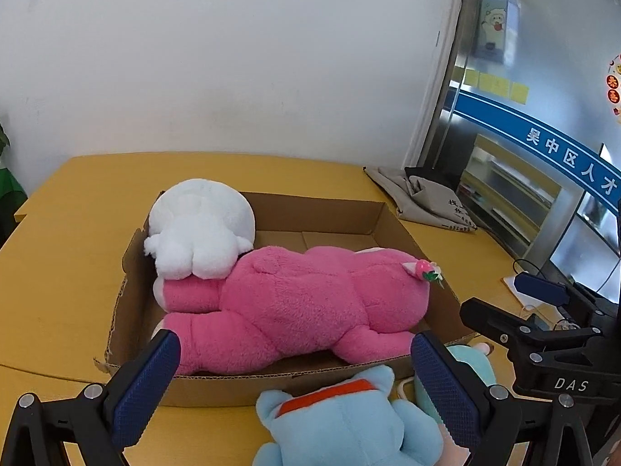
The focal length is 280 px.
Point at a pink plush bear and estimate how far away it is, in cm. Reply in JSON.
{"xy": [280, 304], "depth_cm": 27.4}
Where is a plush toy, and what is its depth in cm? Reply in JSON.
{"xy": [351, 458], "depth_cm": 17.5}
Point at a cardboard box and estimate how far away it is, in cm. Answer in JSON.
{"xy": [298, 224], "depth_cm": 55.8}
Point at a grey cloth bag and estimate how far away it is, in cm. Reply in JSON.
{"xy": [427, 202], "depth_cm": 76.3}
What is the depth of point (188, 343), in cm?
26.2
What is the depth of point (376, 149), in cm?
104.2
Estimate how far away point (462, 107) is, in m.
0.898
